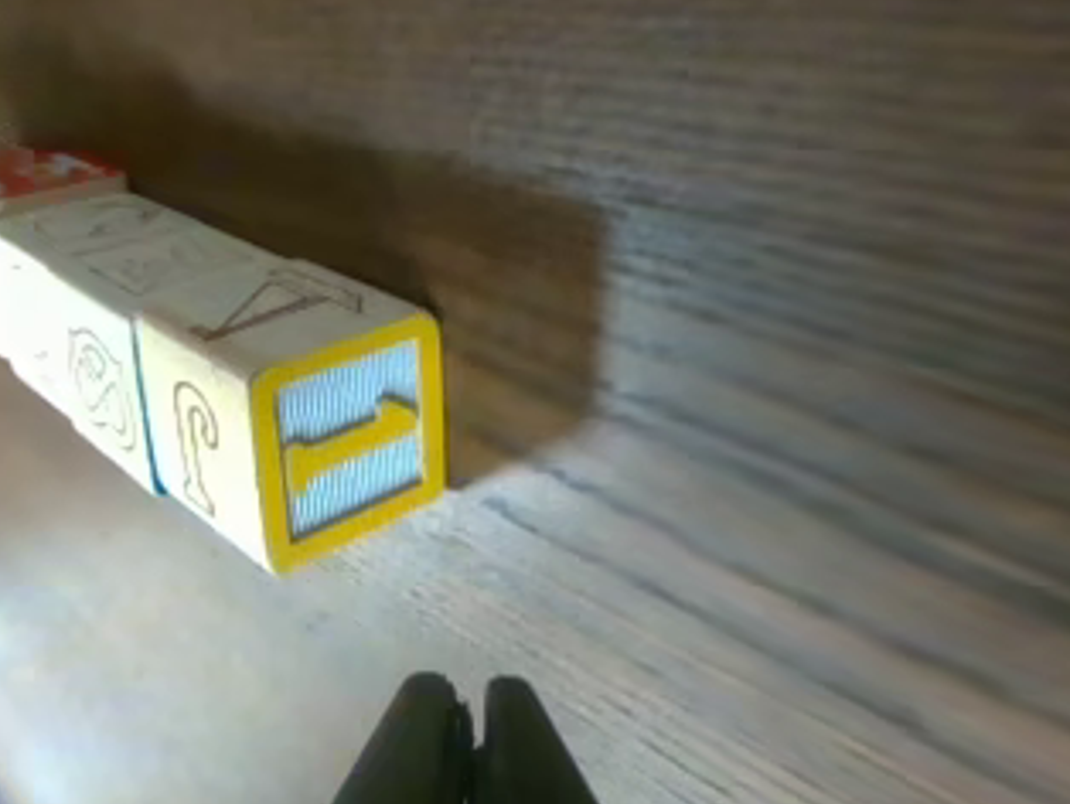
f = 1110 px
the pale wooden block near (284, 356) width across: 41 millimeters
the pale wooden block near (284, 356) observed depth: 138 millimeters
